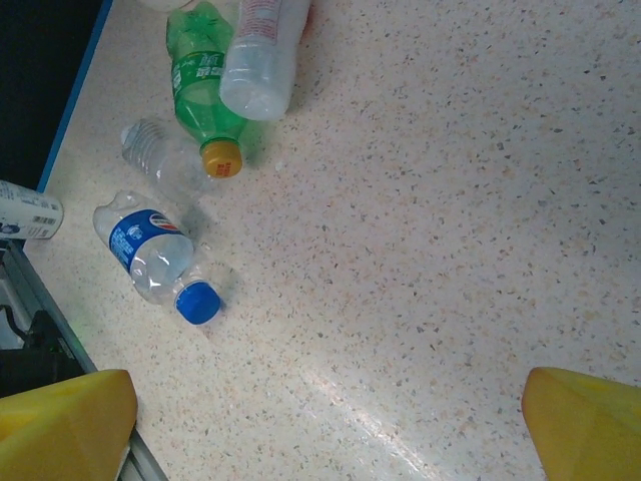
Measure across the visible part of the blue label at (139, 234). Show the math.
Physical size: about 5.2 cm
Edge pixels: (113, 253), (165, 217)
Size in the image = sqrt((165 - 113)^2 + (253 - 217)^2) = 63 px
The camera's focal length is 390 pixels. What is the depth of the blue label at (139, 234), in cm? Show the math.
Distance from the camera = focal length * physical size / size in the image = 390 * 5.2 / 63 = 32.2 cm
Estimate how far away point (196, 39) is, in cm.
32.2
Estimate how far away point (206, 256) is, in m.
0.345
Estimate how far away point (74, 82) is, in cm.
61.1
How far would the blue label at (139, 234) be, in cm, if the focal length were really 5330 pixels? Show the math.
Distance from the camera = focal length * physical size / size in the image = 5330 * 5.2 / 63 = 439.9 cm
